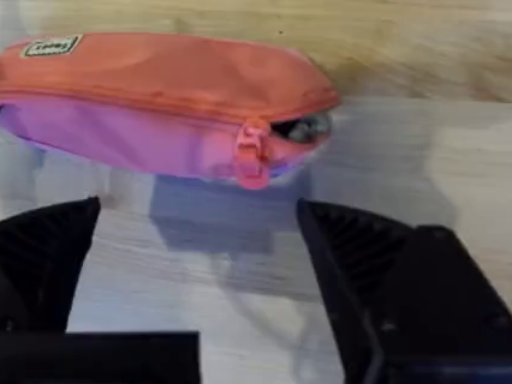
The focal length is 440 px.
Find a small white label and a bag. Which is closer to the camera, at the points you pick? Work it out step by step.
Small white label: pixel (53, 47), depth ≈ 26.8 cm
Bag: pixel (162, 103), depth ≈ 21.6 cm
Comparison: 21.6 < 26.8
Answer: bag
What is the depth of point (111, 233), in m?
0.322
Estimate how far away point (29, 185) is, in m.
0.336
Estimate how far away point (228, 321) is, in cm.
30.5
